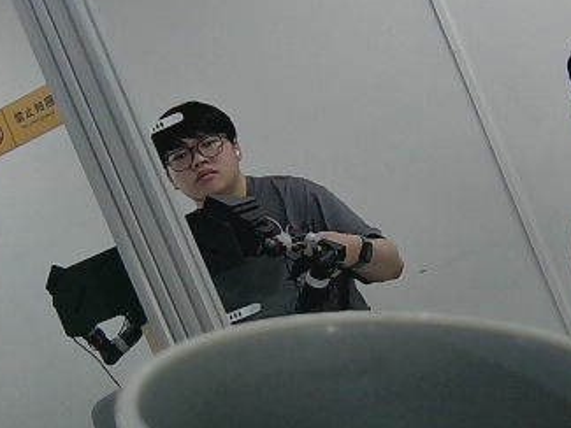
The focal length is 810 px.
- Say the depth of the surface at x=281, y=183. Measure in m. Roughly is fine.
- 1.93 m
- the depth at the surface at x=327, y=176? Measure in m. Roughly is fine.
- 2.67 m
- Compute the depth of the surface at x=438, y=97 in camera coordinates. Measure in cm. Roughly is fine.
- 253 cm
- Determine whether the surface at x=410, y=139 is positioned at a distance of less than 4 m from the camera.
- Yes
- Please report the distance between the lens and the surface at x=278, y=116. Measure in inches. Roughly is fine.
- 106 in
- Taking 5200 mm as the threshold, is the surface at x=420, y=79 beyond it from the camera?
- No
